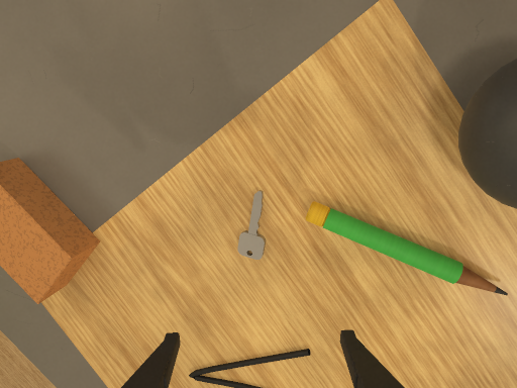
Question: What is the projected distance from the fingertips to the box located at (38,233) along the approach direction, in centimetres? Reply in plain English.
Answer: The forward offset of the box located at (38,233) from the gripper's fingertips along the tool axis is 10.9 centimetres.

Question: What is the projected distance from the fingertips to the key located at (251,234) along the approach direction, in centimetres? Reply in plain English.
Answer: The forward offset of the key located at (251,234) from the gripper's fingertips along the tool axis is 8.3 centimetres.

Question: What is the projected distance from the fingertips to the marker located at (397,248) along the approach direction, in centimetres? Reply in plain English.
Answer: The forward offset of the marker located at (397,248) from the gripper's fingertips along the tool axis is 4.4 centimetres.

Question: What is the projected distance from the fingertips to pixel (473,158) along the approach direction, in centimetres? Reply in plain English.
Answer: The forward offset of pixel (473,158) from the gripper's fingertips along the tool axis is 0.7 centimetres.

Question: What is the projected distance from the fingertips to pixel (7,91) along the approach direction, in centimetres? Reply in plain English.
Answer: The forward offset of pixel (7,91) from the gripper's fingertips along the tool axis is 15.3 centimetres.

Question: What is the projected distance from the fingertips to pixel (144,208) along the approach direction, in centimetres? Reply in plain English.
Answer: The forward offset of pixel (144,208) from the gripper's fingertips along the tool axis is 11.4 centimetres.

